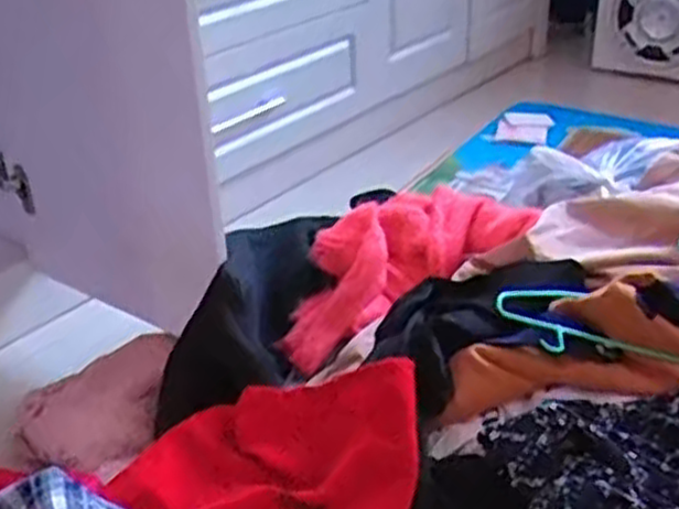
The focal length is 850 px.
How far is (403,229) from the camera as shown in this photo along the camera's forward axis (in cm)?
104.2

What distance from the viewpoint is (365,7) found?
159.0 centimetres

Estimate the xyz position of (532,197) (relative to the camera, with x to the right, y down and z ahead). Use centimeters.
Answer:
(27.6, -8.1, 120.0)

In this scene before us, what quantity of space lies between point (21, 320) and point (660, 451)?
0.841m

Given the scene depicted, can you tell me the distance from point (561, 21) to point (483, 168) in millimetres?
1059

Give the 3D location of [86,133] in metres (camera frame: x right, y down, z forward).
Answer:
(-0.276, -0.132, 0.946)

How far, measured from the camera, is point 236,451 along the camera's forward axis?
806mm

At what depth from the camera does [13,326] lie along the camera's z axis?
117.6 centimetres

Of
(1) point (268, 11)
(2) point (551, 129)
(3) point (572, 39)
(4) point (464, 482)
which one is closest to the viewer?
(4) point (464, 482)

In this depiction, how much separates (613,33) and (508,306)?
163.2cm

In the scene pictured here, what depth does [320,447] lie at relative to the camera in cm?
78.1

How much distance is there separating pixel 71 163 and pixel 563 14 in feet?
5.905

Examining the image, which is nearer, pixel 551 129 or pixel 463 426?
pixel 463 426

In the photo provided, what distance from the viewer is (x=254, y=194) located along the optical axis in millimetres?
1907

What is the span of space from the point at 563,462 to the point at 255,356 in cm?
32.6

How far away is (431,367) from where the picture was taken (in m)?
0.805

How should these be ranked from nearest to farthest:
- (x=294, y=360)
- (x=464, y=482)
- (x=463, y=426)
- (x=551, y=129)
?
(x=464, y=482) → (x=463, y=426) → (x=294, y=360) → (x=551, y=129)

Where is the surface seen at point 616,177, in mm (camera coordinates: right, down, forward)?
(383, -106, 1157)

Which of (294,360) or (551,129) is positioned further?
(551,129)

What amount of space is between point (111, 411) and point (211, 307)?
0.166 m

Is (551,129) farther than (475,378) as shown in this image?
Yes

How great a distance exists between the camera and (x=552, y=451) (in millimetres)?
703

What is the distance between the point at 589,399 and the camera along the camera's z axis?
2.465 ft
